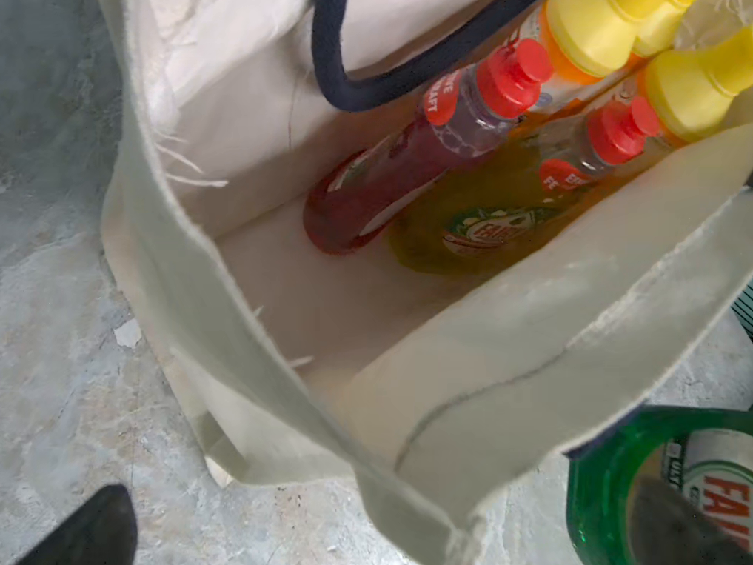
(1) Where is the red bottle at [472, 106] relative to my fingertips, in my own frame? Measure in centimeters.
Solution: right by 4 centimetres, up by 2 centimetres and forward by 17 centimetres
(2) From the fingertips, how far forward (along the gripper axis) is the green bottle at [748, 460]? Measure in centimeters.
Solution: 9 centimetres
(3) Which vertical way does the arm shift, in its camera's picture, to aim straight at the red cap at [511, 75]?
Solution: up
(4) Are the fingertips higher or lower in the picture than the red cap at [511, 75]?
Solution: lower
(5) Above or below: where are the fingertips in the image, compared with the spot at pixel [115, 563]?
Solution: above
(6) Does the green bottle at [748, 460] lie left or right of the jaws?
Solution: right
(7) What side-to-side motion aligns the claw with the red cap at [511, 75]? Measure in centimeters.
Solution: right by 6 centimetres
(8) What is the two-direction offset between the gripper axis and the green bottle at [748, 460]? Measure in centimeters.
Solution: right by 16 centimetres and down by 10 centimetres
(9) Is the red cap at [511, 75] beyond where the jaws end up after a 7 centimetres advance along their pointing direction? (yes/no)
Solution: yes
